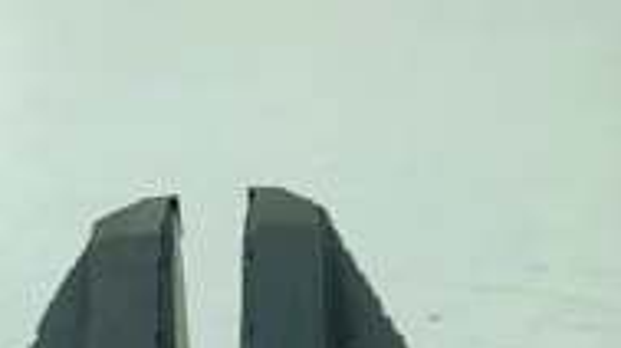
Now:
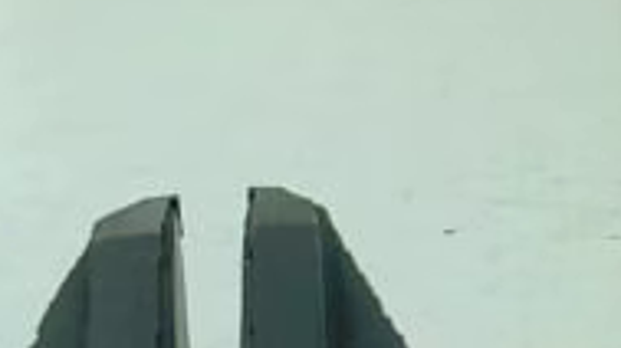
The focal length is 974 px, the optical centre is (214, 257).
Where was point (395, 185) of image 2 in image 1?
[389, 268]
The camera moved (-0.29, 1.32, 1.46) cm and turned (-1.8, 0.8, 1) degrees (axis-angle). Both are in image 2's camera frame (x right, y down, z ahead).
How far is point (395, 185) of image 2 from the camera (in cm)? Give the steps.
Match in image 1: (389, 268)
Lens distortion: small
Without the rotation = (389, 268) rotated by (1.8, -0.8, -1) degrees = (375, 234)
Parallax in y = 234 - 185 = 49 px
Pixels from centre = 234 - 257 = -23 px
Depth = (focal length * move down - pixels from centre * move ahead) / parallax = (974 * 1.32 - (-23) * 1.46) / 49 = (1285.68 - (-33.58)) / 49 = 1319.26 / 49 = 26.9 cm
